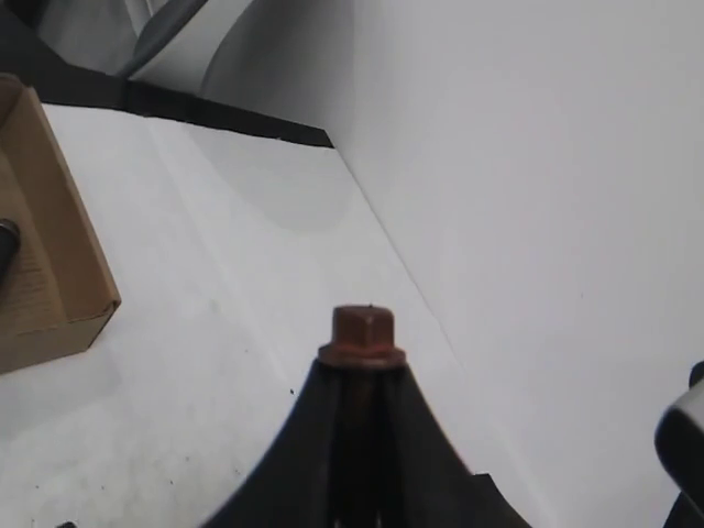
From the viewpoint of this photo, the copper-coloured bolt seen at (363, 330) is 10.2cm away.
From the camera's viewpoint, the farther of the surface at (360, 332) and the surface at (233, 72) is the surface at (233, 72).
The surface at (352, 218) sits 59.9cm from the camera.
